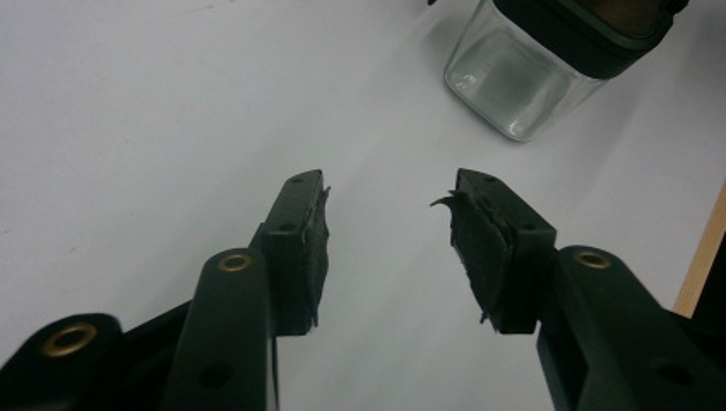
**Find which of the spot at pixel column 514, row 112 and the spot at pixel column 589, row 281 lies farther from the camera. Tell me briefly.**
That's the spot at pixel column 514, row 112.

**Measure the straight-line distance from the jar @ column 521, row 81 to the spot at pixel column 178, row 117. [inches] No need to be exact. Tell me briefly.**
That's roughly 7 in.

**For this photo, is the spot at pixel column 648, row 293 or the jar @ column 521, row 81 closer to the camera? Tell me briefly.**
The spot at pixel column 648, row 293, by the look of it.

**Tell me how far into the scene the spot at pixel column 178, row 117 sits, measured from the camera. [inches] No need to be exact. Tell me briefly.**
Estimated at 8 in.

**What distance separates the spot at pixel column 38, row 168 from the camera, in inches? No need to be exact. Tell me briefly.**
The camera is 7 in from the spot at pixel column 38, row 168.

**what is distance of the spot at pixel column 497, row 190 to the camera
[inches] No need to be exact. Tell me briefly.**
About 4 in from the camera.

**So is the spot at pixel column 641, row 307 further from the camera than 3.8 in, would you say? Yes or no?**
No.

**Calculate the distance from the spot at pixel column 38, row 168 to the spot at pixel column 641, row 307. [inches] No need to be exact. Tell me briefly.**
10 in or so.

